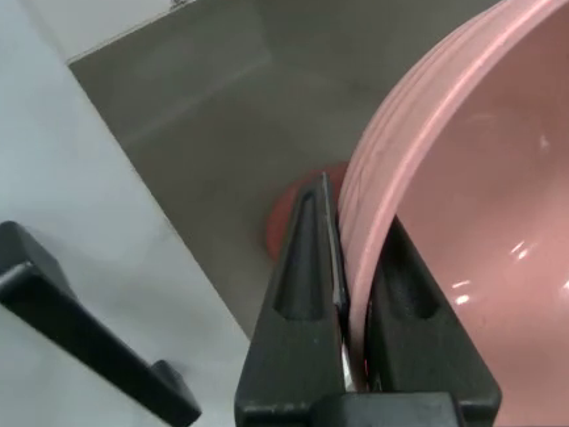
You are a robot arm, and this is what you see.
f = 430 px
**Question:** Distance from camera: which is greater, the spot at pixel <472, 125> or the spot at pixel <514, 382>?
**Answer:** spot at pixel <514, 382>

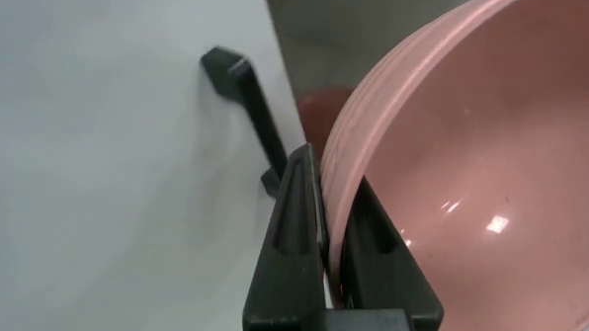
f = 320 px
**Question:** Distance from camera: which is greater, the spot at pixel <230, 271> or the spot at pixel <582, 282>?
**Answer:** spot at pixel <230, 271>

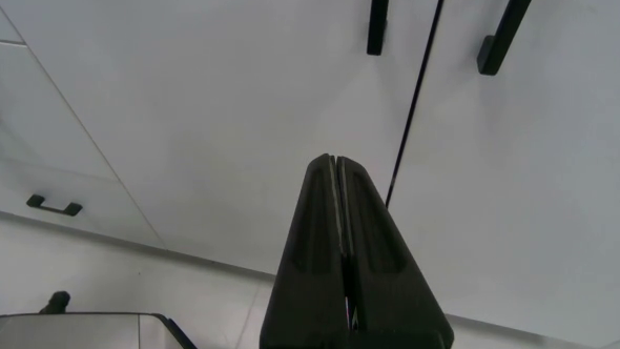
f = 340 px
**Question:** Distance from camera: which is greater, the spot at pixel <491, 225> or the spot at pixel <158, 78>?
**Answer:** spot at pixel <491, 225>

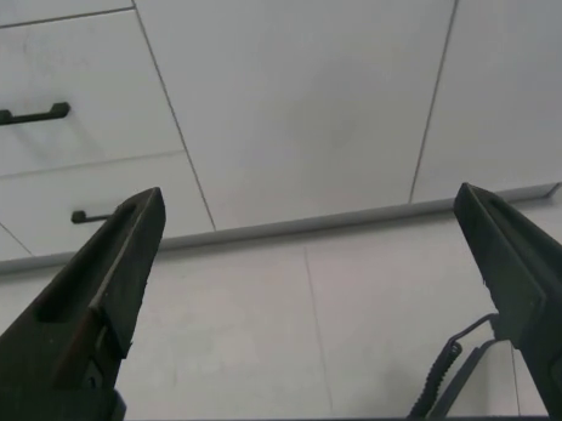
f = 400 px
**Question:** Distance from camera: which is greater, the spot at pixel <169, 80> or the spot at pixel <352, 299>?
**Answer:** spot at pixel <352, 299>

